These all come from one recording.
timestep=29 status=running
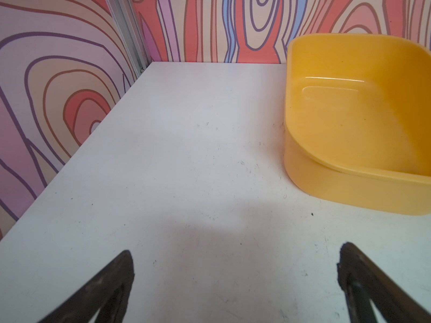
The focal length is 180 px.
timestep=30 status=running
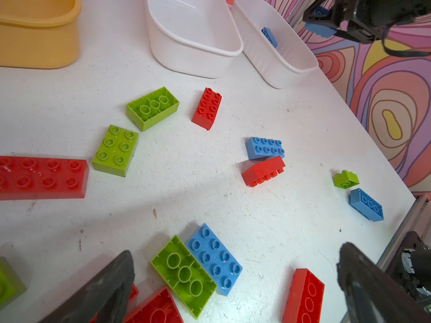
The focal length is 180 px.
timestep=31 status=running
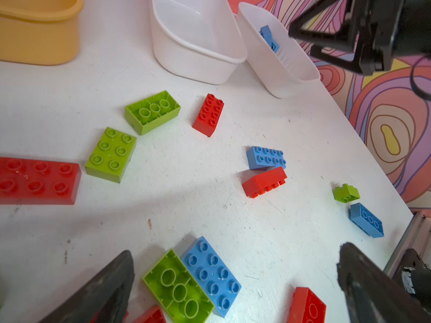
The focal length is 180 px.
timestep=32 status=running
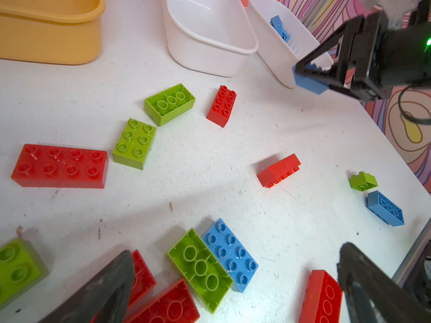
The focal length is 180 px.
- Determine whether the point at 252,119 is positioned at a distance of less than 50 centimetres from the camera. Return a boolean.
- true
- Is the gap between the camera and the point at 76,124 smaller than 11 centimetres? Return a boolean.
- false
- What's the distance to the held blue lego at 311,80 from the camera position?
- 26 centimetres
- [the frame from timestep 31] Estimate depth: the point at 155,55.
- 30 centimetres
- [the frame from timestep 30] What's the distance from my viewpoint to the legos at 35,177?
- 16 centimetres
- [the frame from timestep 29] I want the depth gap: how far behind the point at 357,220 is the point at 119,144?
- 9 centimetres
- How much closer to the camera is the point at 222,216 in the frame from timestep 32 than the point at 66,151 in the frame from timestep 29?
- 8 centimetres
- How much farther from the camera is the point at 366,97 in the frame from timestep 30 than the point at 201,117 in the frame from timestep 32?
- 30 centimetres
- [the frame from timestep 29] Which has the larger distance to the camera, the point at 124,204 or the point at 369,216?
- the point at 124,204
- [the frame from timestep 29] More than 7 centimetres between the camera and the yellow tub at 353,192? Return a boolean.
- true
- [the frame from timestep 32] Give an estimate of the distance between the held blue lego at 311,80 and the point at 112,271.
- 31 centimetres
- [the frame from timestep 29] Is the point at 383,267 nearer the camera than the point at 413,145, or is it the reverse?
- the point at 383,267
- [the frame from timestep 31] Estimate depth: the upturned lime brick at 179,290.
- 17 centimetres
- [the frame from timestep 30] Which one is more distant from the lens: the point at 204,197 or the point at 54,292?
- the point at 204,197
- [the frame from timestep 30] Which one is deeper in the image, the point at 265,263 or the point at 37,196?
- the point at 265,263
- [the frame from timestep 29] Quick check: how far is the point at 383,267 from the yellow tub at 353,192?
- 6 centimetres
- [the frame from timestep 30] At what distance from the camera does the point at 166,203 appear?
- 22 centimetres
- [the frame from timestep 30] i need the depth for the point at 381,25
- 25 centimetres
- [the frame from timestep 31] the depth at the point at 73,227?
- 17 centimetres
